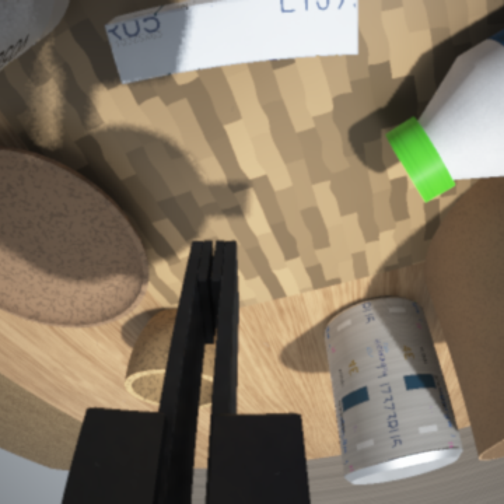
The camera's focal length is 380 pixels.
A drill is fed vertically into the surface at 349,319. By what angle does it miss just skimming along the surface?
1°.
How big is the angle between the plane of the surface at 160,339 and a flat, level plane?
80°.
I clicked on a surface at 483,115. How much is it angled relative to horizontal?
50°.
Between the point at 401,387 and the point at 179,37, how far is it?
0.197 m.
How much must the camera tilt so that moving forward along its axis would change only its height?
48°.
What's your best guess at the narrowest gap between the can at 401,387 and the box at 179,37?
0.161 m.
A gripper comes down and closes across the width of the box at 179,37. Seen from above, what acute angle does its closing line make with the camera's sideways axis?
84°.
